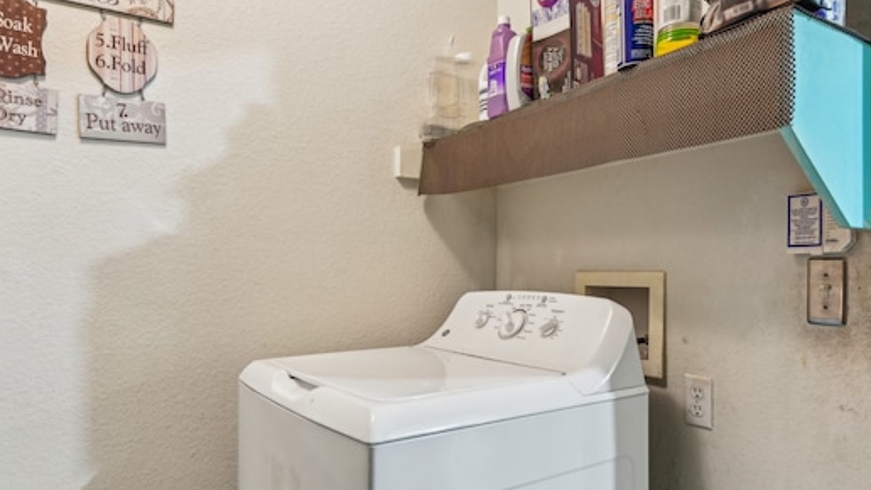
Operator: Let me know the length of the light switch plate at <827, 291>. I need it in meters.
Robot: approx. 0.11 m
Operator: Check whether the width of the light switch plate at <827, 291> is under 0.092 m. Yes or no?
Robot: yes
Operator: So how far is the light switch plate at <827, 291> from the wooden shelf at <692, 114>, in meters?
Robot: approx. 0.39 m
